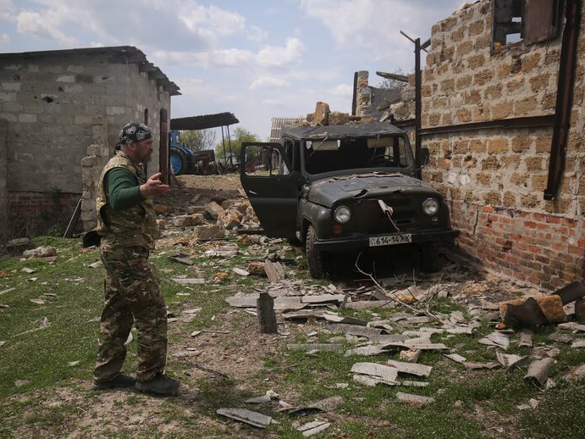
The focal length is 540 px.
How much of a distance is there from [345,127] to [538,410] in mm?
5420

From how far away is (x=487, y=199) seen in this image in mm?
7326

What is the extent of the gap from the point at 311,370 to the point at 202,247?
583cm

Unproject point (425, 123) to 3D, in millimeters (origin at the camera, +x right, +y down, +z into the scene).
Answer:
(2165, -1568, 8876)

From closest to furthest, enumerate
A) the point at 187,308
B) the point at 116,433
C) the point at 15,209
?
the point at 116,433 < the point at 187,308 < the point at 15,209

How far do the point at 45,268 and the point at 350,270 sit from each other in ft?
16.6

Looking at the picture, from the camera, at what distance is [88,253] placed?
9.70 metres

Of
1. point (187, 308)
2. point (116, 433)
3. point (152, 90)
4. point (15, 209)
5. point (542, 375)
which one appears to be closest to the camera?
point (116, 433)

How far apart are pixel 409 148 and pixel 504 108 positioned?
5.02ft

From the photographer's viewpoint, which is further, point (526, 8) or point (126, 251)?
point (526, 8)

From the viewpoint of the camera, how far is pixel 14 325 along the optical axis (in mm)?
5865

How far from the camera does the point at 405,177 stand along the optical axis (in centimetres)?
756

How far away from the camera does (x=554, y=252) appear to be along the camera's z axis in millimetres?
6069

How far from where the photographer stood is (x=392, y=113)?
10.0 meters

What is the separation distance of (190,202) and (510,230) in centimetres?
1016

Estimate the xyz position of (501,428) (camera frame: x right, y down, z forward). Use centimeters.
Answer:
(130, 130, 340)

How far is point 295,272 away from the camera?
7.72 m

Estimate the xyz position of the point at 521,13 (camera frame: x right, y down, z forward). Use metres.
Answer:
(2.92, -2.63, 7.00)

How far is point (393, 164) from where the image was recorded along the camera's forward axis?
8081 millimetres

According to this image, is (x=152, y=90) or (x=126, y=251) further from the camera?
(x=152, y=90)

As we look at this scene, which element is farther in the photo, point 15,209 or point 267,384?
point 15,209

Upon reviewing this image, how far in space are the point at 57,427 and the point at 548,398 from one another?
323 centimetres

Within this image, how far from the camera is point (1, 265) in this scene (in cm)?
933
